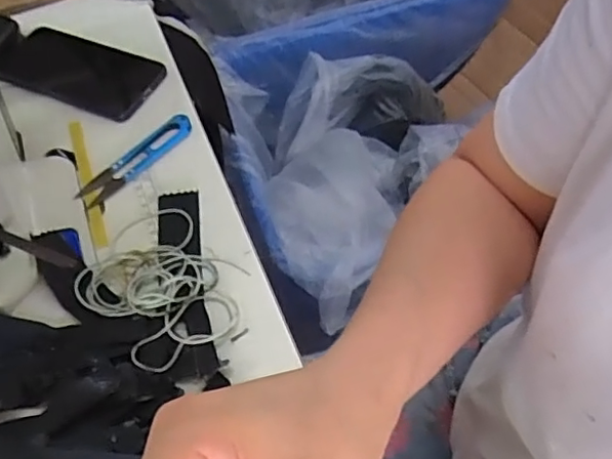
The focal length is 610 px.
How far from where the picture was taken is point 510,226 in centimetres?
36.2

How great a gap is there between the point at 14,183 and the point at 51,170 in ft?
0.11

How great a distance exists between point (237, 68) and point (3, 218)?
0.60 metres

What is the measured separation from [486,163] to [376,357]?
0.643ft

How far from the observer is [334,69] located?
878 mm

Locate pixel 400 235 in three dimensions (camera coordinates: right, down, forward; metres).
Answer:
(0.055, 0.003, 0.363)

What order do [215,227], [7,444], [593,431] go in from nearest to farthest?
1. [593,431]
2. [7,444]
3. [215,227]

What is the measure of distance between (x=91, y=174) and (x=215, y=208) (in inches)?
4.63

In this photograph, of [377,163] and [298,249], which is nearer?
[298,249]

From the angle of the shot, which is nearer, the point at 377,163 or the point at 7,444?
the point at 7,444

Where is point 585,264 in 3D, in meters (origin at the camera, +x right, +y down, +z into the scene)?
(0.126, 0.016, 0.282)

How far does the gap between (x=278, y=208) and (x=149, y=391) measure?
0.34 meters

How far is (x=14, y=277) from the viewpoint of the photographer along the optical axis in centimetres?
41.2

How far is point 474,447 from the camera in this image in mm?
476

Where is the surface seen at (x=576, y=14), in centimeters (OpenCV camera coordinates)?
(13.1, -10.4, 30.2)

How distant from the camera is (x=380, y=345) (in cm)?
25.4

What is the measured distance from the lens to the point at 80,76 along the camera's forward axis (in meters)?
0.60

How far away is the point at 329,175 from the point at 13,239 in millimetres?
402

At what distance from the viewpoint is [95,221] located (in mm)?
485

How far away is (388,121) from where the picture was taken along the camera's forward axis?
3.040 ft

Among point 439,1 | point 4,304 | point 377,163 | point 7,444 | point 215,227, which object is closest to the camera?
point 7,444

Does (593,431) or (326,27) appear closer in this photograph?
(593,431)

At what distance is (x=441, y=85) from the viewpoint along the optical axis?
1.06 metres
